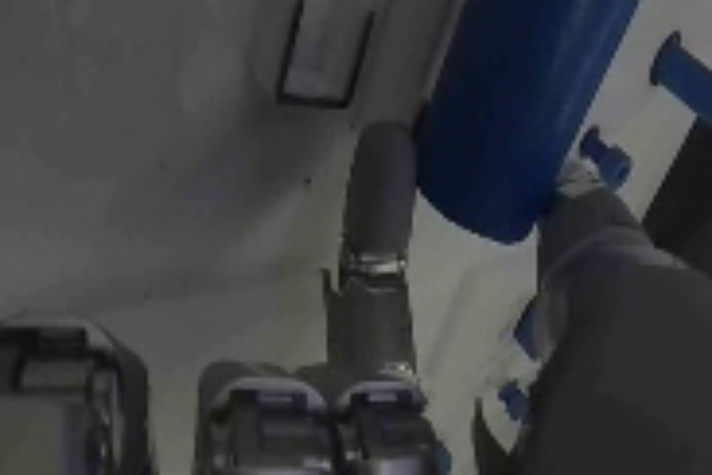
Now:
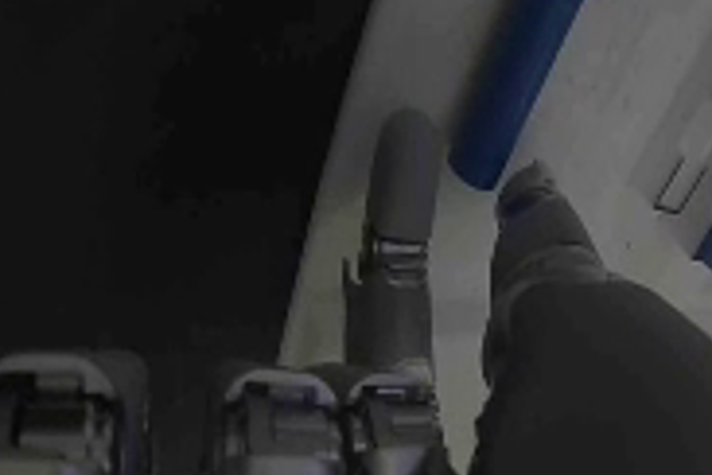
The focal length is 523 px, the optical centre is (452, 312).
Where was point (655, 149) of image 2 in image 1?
out of view
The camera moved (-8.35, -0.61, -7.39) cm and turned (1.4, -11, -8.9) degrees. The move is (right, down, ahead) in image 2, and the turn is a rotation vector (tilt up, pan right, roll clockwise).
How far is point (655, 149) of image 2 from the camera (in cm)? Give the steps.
Same point in image 1: out of view, so can't triangulate
Depth ≈ 17.6 cm
